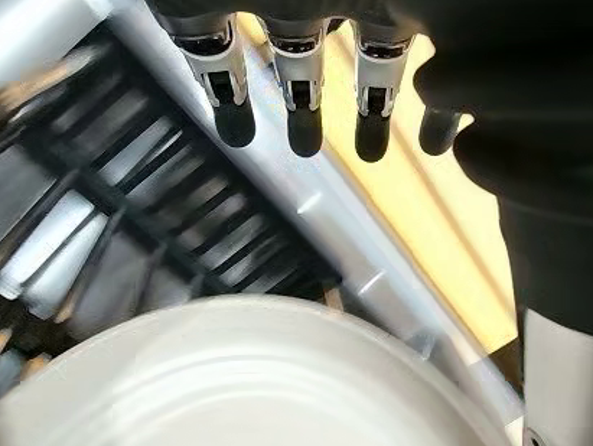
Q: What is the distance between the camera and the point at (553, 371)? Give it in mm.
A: The depth is 68 mm.
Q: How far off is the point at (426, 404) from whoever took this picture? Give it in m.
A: That's 0.143 m.
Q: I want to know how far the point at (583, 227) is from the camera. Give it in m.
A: Around 0.054 m.
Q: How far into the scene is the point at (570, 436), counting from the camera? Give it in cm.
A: Maybe 7.0 cm.
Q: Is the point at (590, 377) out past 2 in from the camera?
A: Yes
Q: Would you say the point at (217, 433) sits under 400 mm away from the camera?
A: Yes
